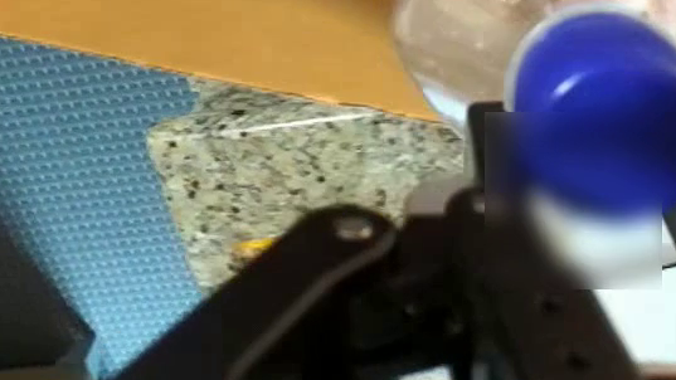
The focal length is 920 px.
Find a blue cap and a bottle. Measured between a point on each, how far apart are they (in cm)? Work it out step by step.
Blue cap: at (609, 102), depth: about 14.3 cm
Bottle: at (621, 33), depth: about 15.1 cm
Offset across the image: about 1.2 cm
Depth offset = 15.1 - 14.3 = 0.8 cm
Straight-line distance = sqrt(offset across the image^2 + depth offset^2) = sqrt(1.2^2 + 0.8^2) = 1.4 cm
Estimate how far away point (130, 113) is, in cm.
191.6
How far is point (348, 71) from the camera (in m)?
0.56
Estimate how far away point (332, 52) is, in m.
0.58
